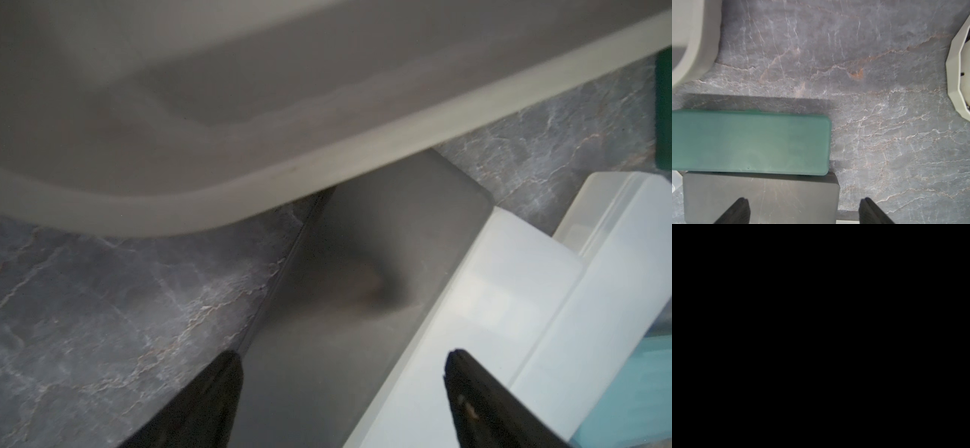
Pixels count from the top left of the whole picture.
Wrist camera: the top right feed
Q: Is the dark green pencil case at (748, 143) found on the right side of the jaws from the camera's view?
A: nope
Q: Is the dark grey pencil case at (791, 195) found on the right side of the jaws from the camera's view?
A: nope
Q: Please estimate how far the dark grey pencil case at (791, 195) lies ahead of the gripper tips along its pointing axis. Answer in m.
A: Looks like 0.063 m.
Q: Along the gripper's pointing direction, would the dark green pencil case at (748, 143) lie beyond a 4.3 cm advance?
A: yep
